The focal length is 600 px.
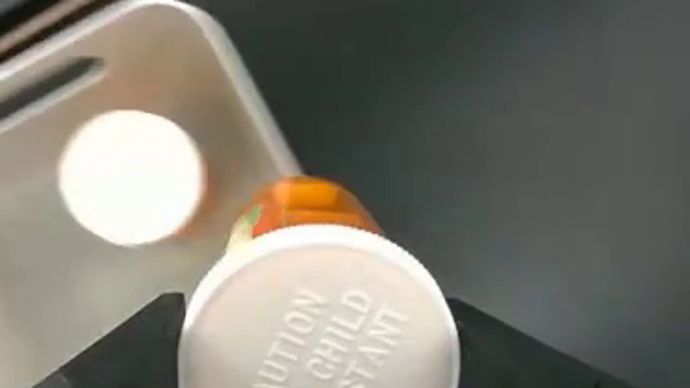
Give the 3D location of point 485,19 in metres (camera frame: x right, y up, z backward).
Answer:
(0.061, 0.078, -0.283)

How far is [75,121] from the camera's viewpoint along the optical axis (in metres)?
0.24

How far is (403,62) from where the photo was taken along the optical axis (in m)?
0.28

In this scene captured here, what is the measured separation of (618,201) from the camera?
0.28m

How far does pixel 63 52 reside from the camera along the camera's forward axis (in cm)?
19.1

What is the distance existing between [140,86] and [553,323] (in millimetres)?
201

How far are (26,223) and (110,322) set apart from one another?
60 millimetres

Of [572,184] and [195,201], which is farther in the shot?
[572,184]

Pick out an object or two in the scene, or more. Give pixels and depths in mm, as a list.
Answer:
- amber bottle [319, 349]: 90 mm

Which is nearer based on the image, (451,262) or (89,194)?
(89,194)

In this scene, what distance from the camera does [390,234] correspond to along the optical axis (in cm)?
26.9

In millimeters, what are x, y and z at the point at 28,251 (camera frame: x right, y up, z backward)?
(-143, -26, -253)

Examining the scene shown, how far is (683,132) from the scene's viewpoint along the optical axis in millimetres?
283

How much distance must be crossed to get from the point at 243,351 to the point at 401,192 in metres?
0.19

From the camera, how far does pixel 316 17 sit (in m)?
0.28

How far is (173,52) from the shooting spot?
218 mm

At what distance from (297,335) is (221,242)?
0.18 metres

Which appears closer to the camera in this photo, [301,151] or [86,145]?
[86,145]
